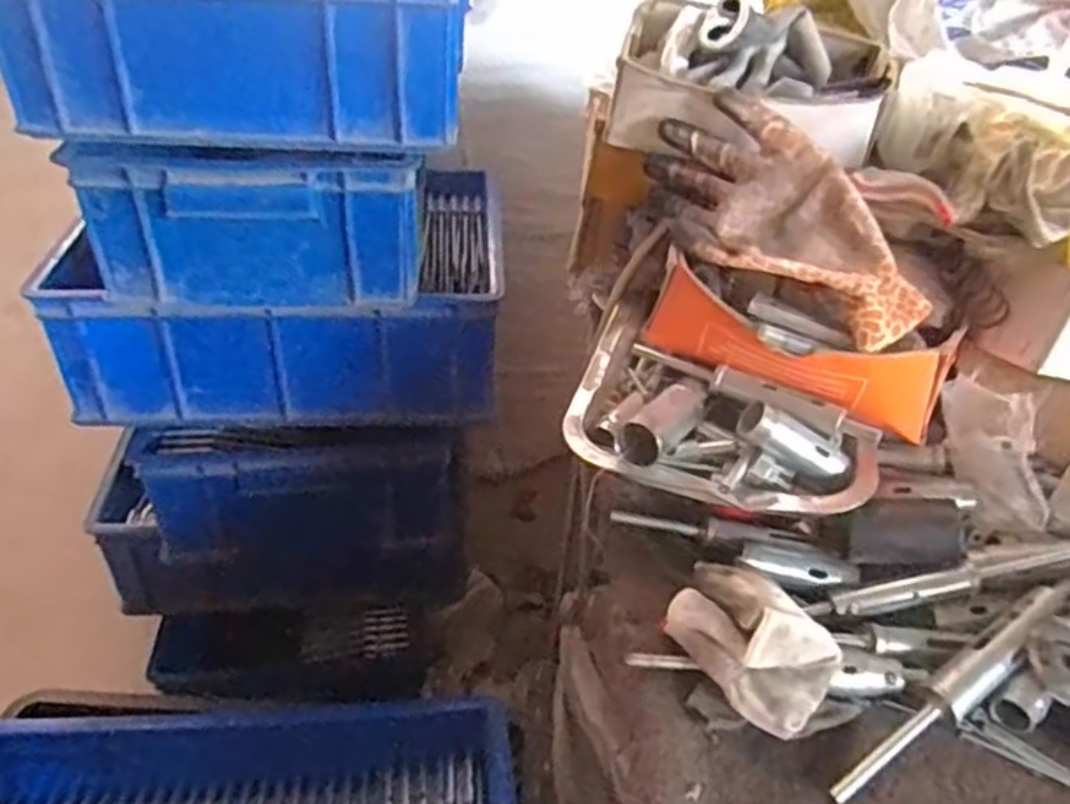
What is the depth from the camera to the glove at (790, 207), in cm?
53.9
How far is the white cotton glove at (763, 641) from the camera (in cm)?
44.3
